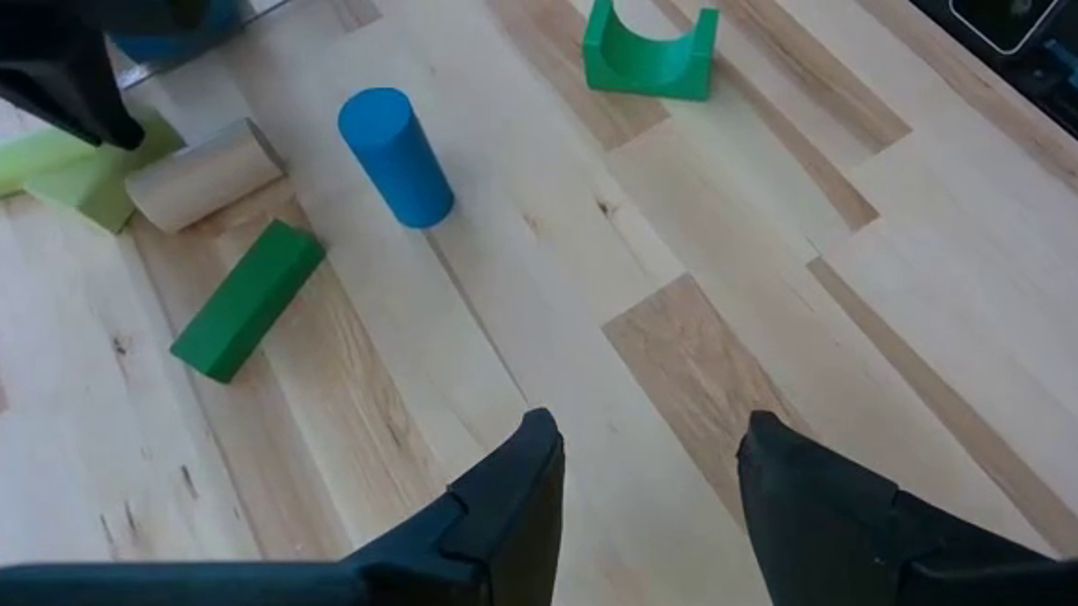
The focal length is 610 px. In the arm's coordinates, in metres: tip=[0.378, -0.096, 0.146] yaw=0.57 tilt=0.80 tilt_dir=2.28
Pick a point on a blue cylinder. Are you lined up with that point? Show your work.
Blue cylinder: at (383, 131)
Going straight down, the gripper lands at: (673, 539)
Gap right in the picture ≈ -0.100 m
Gap up in the picture ≈ 0.141 m
Picture right, in the arm's axes = (cos(yaw), sin(yaw)) = (cos(0.57), sin(0.57)) = (0.842, 0.540)
Picture up, in the arm's axes = (-sin(yaw), cos(yaw)) = (-0.540, 0.842)
Move = gap right × picture right + gap up × picture up = -0.100 × (0.842, 0.540) + 0.141 × (-0.540, 0.842) = (-0.160, 0.065) m
Target = tip + move = (0.378, -0.096) + (-0.160, 0.065) = (0.218, -0.031) m
Distance to move = √((-0.160)² + 0.065²) = 0.173 m
Lined up (within 0.02 m)? 0.173 ≥ 0.02, so no
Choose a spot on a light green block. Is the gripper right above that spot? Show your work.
Light green block: at (47, 148)
Going straight down, the gripper lands at: (673, 539)
Gap right in the picture ≈ -0.297 m
Gap up in the picture ≈ 0.185 m
Picture right, in the arm's axes = (cos(yaw), sin(yaw)) = (cos(0.57), sin(0.57)) = (0.842, 0.540)
Picture up, in the arm's axes = (-sin(yaw), cos(yaw)) = (-0.540, 0.842)
Move = gap right × picture right + gap up × picture up = -0.297 × (0.842, 0.540) + 0.185 × (-0.540, 0.842) = (-0.350, -0.005) m
Target = tip + move = (0.378, -0.096) + (-0.350, -0.005) = (0.028, -0.101) m
Distance to move = √((-0.350)² + (-0.005)²) = 0.350 m
Lined up (within 0.02 m)? 0.350 ≥ 0.02, so no
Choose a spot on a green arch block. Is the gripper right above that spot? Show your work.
Green arch block: at (635, 64)
Going straight down, the gripper lands at: (673, 539)
Gap right in the picture ≈ -0.005 m
Gap up in the picture ≈ 0.218 m
Picture right, in the arm's axes = (cos(yaw), sin(yaw)) = (cos(0.57), sin(0.57)) = (0.842, 0.540)
Picture up, in the arm's axes = (-sin(yaw), cos(yaw)) = (-0.540, 0.842)
Move = gap right × picture right + gap up × picture up = -0.005 × (0.842, 0.540) + 0.218 × (-0.540, 0.842) = (-0.122, 0.181) m
Target = tip + move = (0.378, -0.096) + (-0.122, 0.181) = (0.256, 0.085) m
Distance to move = √((-0.122)² + 0.181²) = 0.218 m
Lined up (within 0.02 m)? 0.218 ≥ 0.02, so no
